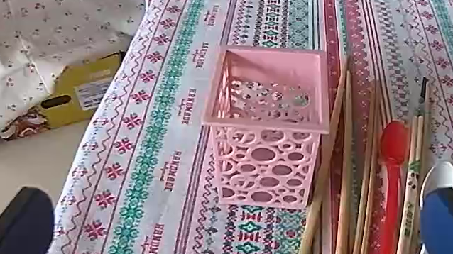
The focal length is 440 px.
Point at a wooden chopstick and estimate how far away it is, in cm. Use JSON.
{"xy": [319, 196], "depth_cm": 32.0}
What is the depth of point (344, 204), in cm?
31.4
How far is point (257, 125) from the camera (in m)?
0.26
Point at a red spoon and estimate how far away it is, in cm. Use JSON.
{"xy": [395, 138], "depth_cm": 35.8}
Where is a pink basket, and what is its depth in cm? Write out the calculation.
Position in the image: (268, 100)
Endpoints: (260, 205), (271, 48)
Span in pixels = sqrt((271 - 260)^2 + (205 - 48)^2) = 157 px
Actual span: about 11.6 cm
Distance = focal length * actual span / span in pixels = 440 * 11.6 / 157 = 32.5 cm
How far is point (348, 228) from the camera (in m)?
0.30
